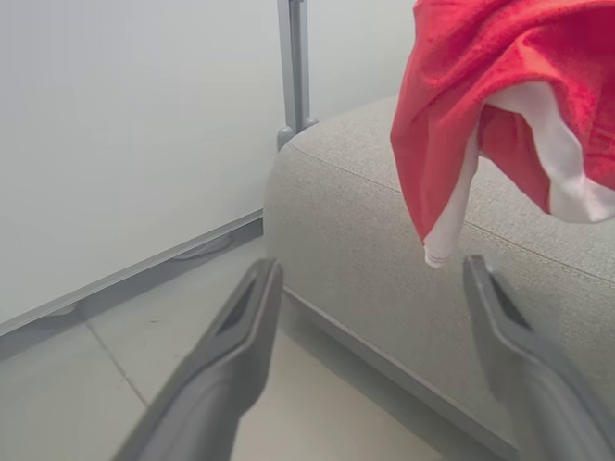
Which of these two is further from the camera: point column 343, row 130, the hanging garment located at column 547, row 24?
That's point column 343, row 130.
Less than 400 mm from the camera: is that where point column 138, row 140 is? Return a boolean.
False
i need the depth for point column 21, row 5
Approximately 574 mm.
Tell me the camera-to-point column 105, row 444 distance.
Roughly 639 mm from the viewpoint.
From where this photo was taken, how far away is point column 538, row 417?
61 mm from the camera.
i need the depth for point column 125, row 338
Around 797 mm.
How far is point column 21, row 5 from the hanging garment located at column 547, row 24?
Estimated: 636 mm.
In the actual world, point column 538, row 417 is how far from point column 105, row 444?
I get 693 mm.
